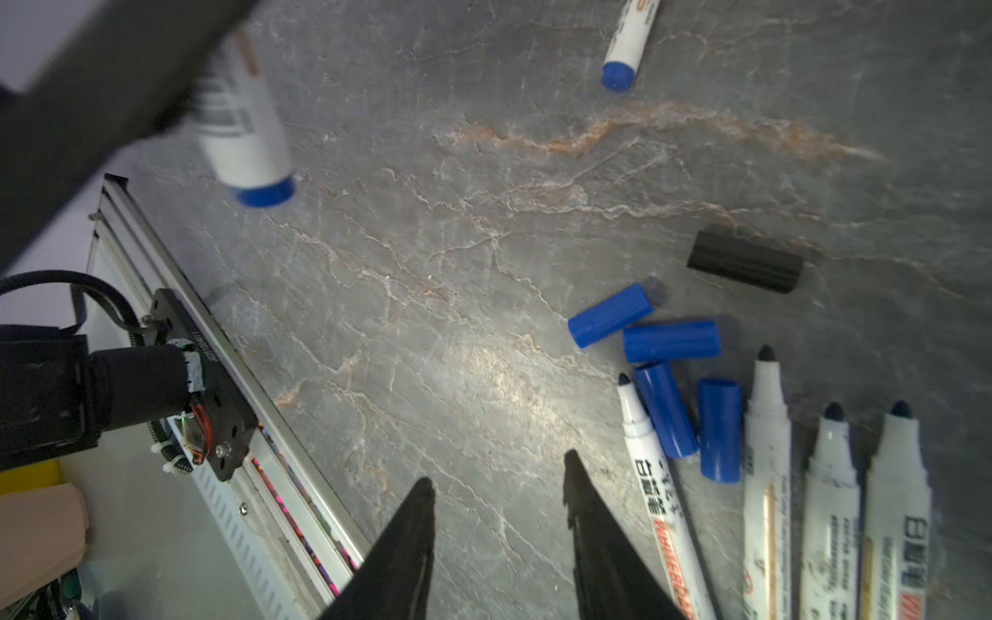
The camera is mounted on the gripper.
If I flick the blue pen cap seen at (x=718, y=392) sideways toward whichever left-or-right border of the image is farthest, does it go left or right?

left

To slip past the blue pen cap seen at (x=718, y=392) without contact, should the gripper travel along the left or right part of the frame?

left

